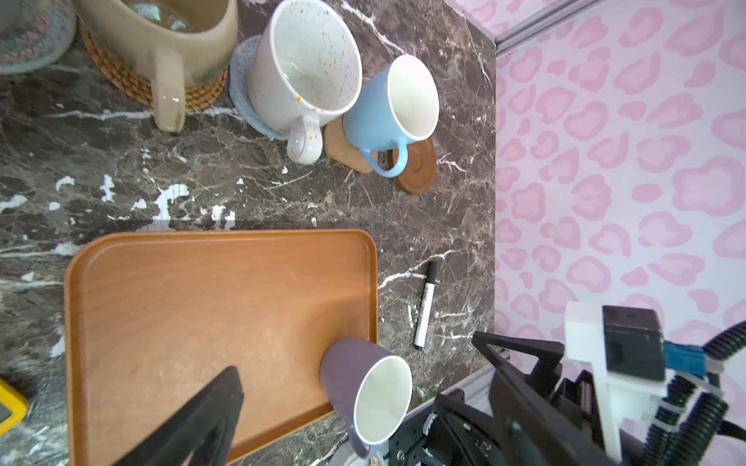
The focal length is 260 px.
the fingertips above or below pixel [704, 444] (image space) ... Above
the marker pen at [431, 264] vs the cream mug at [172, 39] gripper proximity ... The cream mug
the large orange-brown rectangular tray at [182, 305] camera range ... 25.0 centimetres
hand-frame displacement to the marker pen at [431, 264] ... Right: 12.7 centimetres, down: 17.0 centimetres and forward: 33.2 centimetres
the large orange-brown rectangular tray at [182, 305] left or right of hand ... Left
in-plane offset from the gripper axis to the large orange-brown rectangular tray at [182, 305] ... Left: 17.0 centimetres and down: 8.2 centimetres
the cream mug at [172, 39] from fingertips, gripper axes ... Left: 12.3 centimetres, up: 11.7 centimetres and forward: 14.8 centimetres
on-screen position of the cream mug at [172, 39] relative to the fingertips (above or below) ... Above
